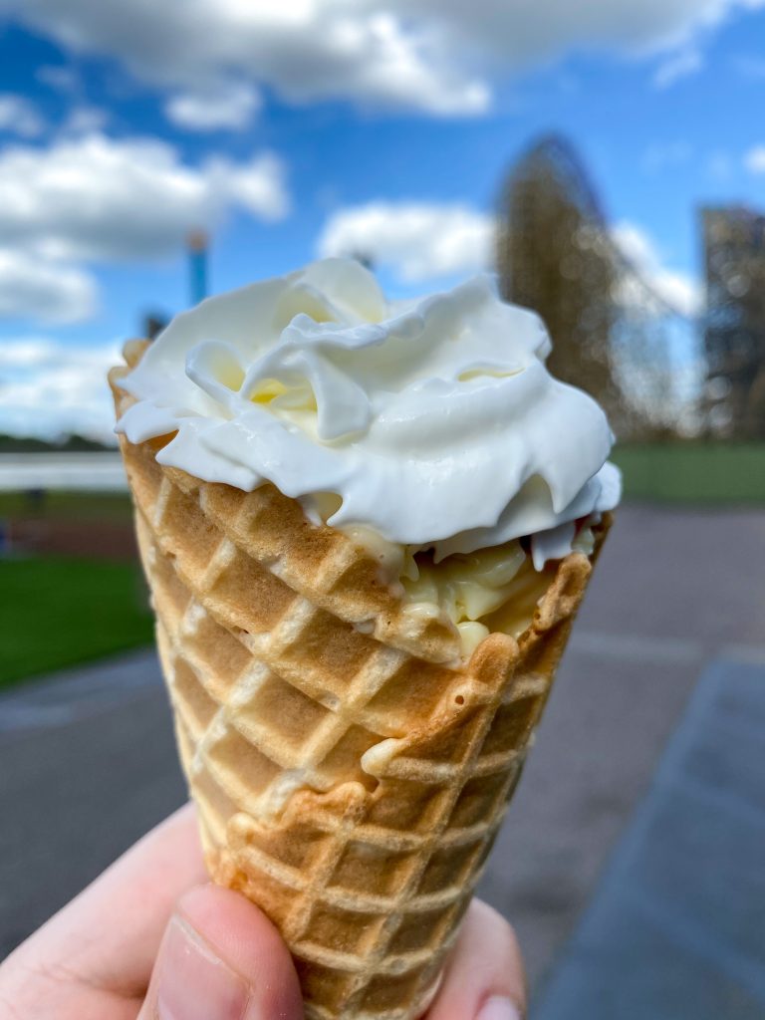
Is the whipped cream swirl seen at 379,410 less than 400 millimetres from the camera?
Yes
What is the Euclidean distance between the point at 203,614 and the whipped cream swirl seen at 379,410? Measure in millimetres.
39
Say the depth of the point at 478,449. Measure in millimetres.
157
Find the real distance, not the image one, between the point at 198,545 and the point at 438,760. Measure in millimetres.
45
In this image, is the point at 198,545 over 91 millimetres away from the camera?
Yes
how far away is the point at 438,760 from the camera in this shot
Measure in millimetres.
160
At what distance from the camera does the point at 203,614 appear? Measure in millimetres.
169
